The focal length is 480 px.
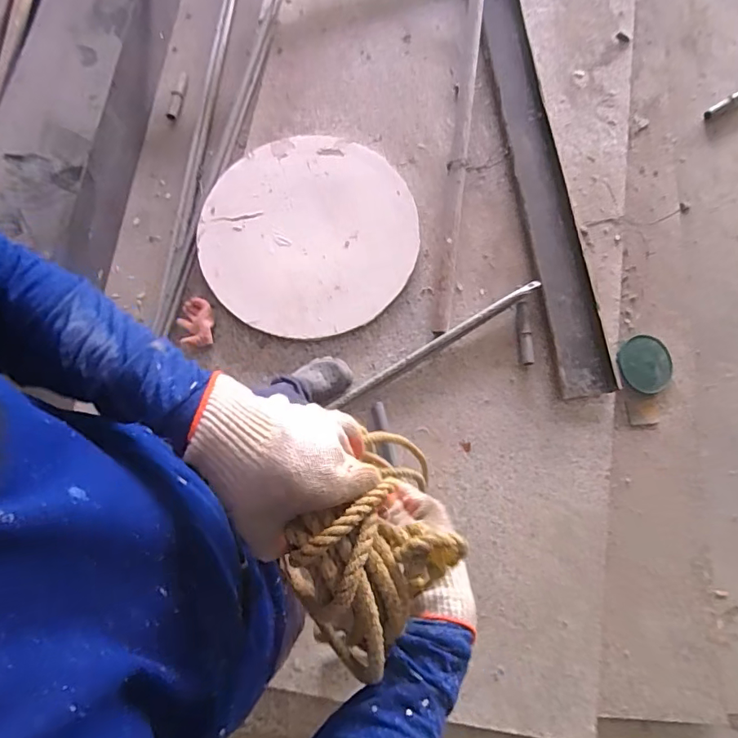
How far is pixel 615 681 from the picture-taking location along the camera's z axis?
1266 millimetres

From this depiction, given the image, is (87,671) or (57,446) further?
(57,446)

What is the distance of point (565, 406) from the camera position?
1.392 metres

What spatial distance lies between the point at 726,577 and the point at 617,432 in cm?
50.6

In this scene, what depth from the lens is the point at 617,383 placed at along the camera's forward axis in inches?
55.57

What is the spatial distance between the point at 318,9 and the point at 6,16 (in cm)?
116.0

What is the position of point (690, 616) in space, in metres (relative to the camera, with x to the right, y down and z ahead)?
(0.868, 0.669, 1.310)

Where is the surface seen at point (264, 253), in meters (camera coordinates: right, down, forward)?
(-0.322, -0.355, 1.490)

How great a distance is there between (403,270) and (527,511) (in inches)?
30.81

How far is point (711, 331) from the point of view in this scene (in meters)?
1.525

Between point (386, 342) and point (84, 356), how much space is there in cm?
114.3

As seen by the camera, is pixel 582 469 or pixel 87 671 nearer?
pixel 87 671

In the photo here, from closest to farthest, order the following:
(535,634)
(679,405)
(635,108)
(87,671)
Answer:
(87,671) < (535,634) < (679,405) < (635,108)

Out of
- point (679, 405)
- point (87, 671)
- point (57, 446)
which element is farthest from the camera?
point (679, 405)

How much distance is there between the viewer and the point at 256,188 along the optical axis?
1.540 metres

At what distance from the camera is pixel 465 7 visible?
1673mm

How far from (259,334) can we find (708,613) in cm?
146.6

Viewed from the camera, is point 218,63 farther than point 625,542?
Yes

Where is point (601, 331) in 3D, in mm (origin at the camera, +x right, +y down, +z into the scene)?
(692, -113, 1445)

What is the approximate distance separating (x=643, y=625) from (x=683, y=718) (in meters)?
0.241

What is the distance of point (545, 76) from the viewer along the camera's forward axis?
166.1 cm

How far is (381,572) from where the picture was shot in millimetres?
364

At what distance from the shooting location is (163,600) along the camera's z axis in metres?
0.308
